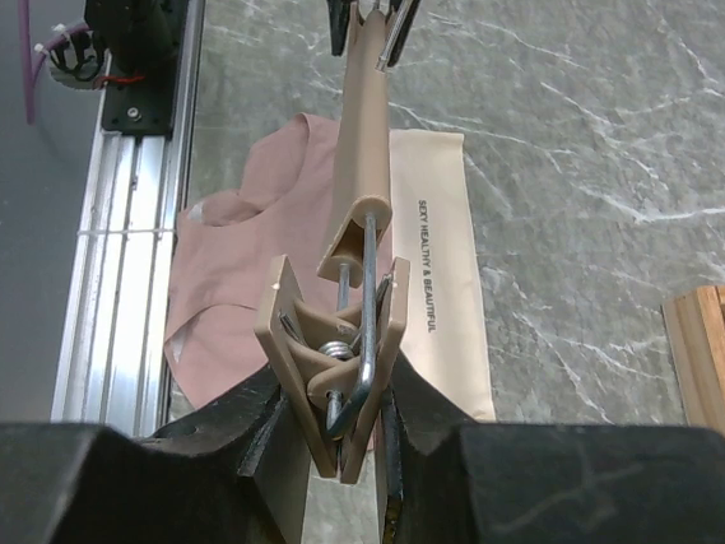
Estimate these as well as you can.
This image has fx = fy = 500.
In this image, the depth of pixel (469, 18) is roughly 564 millimeters.
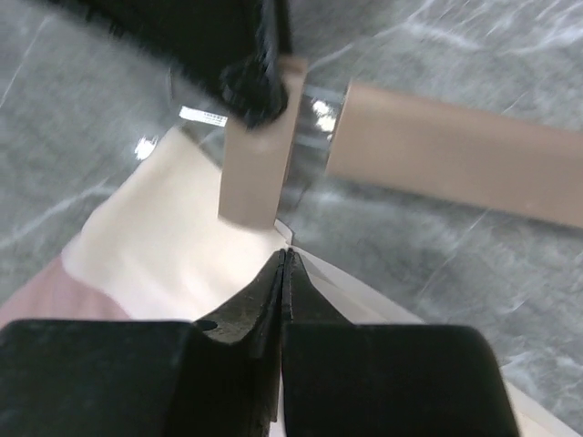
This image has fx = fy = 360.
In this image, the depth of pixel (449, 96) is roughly 139 millimeters.
